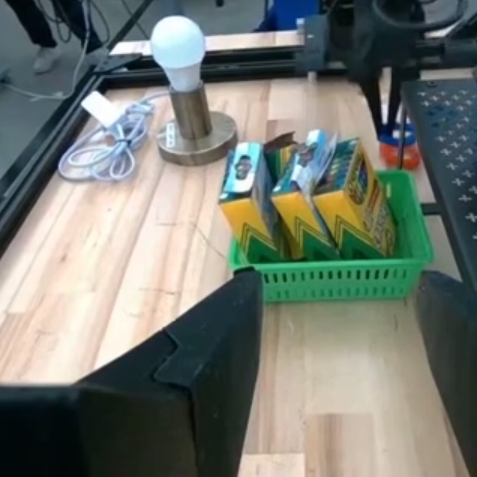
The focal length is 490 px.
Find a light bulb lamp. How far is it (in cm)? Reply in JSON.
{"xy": [197, 138], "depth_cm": 57.2}
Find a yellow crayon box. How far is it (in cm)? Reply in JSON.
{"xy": [350, 192], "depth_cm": 36.4}
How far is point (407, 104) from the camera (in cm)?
37.0
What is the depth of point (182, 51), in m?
0.503
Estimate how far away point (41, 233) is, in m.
0.493
